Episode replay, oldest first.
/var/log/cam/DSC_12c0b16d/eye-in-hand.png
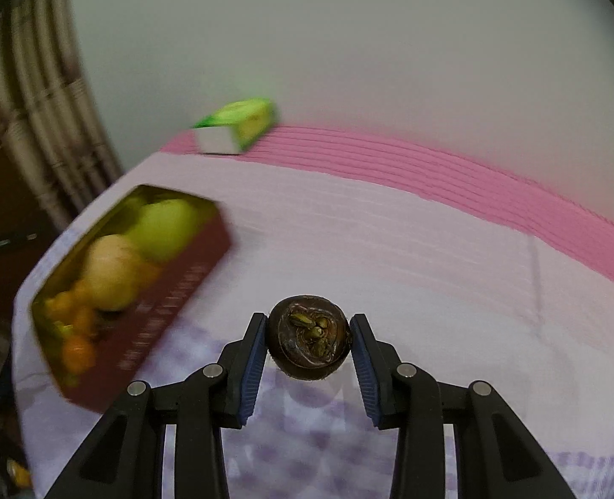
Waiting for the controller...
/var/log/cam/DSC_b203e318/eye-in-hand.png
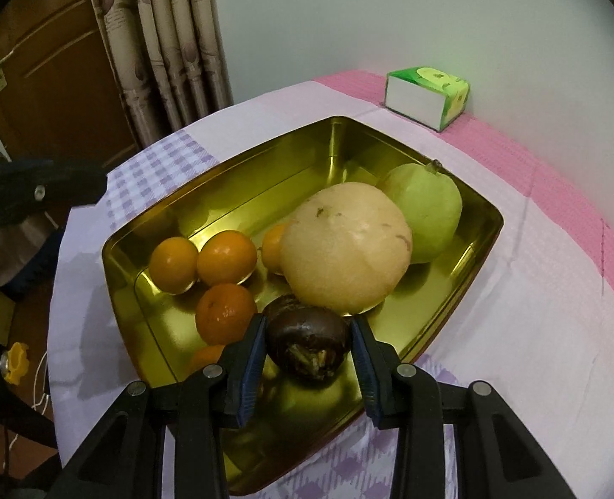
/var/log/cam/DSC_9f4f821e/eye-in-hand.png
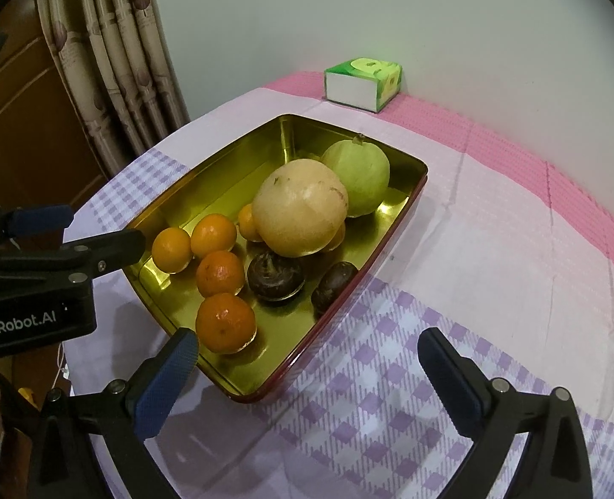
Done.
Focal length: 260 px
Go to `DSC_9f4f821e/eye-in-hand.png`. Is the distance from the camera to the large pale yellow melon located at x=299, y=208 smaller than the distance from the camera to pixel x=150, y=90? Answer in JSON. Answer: {"value": true}
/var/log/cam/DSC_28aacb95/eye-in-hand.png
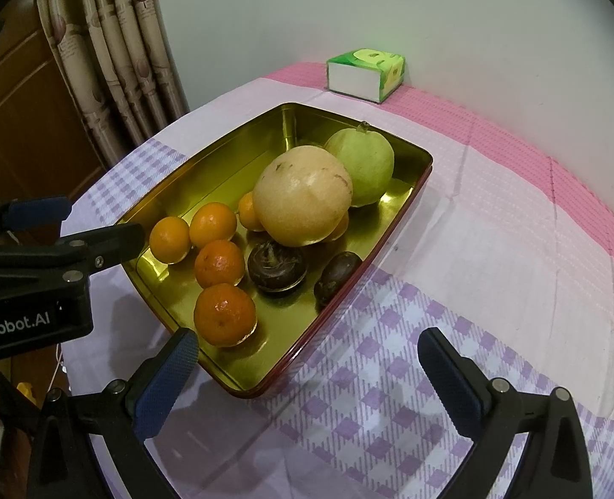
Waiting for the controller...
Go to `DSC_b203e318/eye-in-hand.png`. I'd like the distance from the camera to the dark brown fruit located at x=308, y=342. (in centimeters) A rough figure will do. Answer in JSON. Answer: {"value_cm": 9}
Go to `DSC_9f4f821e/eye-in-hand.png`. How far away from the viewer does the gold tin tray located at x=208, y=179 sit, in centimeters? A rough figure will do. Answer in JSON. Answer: {"value_cm": 24}
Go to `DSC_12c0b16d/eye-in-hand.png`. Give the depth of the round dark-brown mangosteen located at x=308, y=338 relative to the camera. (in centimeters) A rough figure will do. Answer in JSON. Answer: {"value_cm": 9}
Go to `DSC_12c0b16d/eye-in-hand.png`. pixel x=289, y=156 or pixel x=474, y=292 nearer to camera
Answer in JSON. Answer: {"value": "pixel x=474, y=292"}
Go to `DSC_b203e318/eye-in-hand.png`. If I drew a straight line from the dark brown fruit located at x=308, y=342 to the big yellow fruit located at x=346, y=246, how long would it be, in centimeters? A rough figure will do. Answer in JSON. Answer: {"value_cm": 4}
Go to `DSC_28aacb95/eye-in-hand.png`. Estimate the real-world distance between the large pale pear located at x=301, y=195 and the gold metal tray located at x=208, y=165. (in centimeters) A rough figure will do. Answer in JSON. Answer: {"value_cm": 13}
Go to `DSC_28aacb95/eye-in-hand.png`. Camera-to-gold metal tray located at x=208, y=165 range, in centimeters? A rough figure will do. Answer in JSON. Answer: {"value_cm": 23}
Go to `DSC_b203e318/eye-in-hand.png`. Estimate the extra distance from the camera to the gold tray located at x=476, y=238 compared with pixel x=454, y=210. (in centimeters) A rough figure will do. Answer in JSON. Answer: {"value_cm": 3}
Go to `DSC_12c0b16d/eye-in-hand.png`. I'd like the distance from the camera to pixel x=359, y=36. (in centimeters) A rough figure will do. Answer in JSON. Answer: {"value_cm": 29}
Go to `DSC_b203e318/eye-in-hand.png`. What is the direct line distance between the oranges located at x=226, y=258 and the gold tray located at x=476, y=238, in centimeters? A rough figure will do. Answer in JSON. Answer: {"value_cm": 19}
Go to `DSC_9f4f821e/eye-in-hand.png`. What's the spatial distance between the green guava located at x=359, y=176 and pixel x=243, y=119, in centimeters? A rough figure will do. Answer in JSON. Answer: {"value_cm": 27}
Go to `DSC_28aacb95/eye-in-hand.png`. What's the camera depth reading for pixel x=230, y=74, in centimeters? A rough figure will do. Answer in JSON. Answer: {"value_cm": 67}
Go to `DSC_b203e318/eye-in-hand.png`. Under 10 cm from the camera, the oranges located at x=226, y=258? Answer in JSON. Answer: {"value": false}
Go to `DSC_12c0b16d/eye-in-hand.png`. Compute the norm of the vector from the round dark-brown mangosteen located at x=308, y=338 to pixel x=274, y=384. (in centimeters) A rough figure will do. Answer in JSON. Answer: {"value_cm": 10}
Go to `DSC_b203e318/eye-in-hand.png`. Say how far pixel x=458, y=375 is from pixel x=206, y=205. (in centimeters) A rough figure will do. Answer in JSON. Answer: {"value_cm": 22}
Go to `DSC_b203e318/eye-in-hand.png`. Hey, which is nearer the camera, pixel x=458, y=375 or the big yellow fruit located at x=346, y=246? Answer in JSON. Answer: {"value": "big yellow fruit located at x=346, y=246"}
